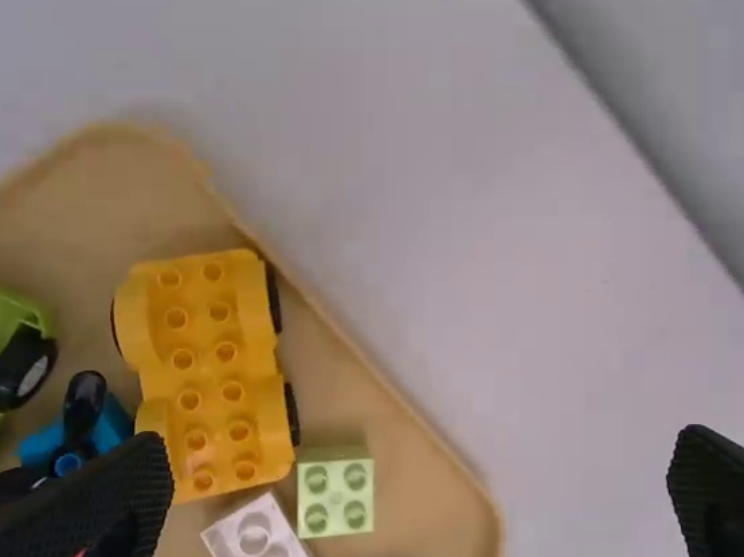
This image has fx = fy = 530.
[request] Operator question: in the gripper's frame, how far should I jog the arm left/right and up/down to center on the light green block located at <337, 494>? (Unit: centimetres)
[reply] You'd move 3.6 centimetres to the left and 11.3 centimetres down.
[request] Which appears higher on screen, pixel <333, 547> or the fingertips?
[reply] The fingertips are higher in the camera image.
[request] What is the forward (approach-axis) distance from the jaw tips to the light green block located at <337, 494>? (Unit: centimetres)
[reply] 8.9 centimetres ahead.
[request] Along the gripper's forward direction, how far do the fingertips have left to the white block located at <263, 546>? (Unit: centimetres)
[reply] 7.7 centimetres along the approach axis.
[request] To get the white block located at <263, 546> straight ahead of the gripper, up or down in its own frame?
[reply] For pointing at the white block located at <263, 546>, the required vertical shift in the tool frame is down.
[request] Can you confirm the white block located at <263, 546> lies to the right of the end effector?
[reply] No
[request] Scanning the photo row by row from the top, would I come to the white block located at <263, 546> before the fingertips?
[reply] No.
